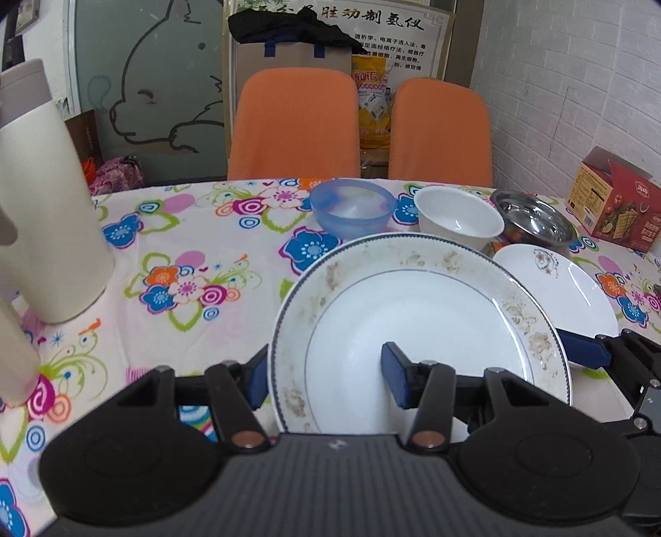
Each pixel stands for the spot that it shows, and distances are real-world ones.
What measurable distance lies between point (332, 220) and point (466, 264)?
16.7 cm

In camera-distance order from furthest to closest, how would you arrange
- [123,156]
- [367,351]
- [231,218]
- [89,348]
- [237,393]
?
1. [123,156]
2. [231,218]
3. [89,348]
4. [367,351]
5. [237,393]

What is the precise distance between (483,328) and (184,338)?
0.233 m

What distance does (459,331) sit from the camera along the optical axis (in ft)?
0.572

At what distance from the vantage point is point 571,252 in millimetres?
396

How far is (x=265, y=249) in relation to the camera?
333 mm

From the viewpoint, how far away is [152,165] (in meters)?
1.264

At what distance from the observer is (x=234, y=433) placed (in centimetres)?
6.2

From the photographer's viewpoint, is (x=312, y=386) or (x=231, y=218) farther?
(x=231, y=218)

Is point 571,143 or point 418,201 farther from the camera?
point 571,143

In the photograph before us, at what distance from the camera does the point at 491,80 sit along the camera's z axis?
0.990 metres

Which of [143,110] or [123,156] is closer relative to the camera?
[143,110]

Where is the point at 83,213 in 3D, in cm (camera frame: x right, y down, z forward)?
(-25.5, -6.0, 22.0)

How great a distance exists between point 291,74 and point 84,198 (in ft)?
2.321

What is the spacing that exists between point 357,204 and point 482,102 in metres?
0.810

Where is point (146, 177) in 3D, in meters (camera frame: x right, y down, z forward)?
(-0.998, -0.496, 1.292)

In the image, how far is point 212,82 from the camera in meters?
1.074

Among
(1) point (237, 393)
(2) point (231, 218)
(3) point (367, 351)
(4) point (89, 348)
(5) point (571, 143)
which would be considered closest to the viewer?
(1) point (237, 393)

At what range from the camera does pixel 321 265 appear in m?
0.164

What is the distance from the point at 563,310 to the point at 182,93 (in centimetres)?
151.9

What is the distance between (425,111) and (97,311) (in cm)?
94.3

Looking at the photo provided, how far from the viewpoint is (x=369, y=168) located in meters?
1.094

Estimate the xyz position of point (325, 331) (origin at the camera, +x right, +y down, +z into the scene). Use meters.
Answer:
(-0.008, 0.030, 0.158)
